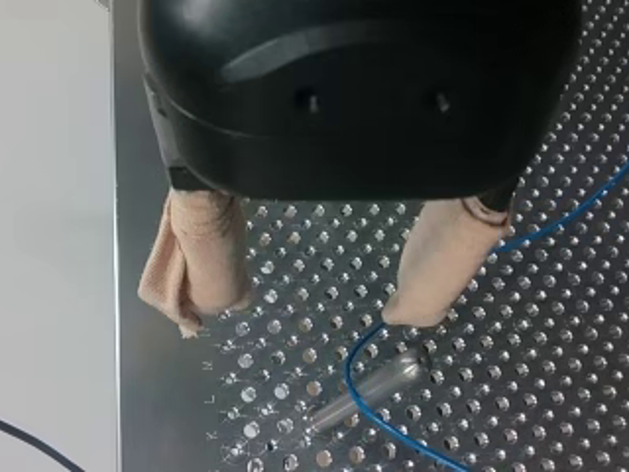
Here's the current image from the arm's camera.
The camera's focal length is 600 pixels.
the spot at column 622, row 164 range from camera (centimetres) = 49.2
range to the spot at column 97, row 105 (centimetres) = 41.9
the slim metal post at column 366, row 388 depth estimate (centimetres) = 24.6
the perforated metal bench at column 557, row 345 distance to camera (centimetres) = 40.9
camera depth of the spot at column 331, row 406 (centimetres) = 30.0
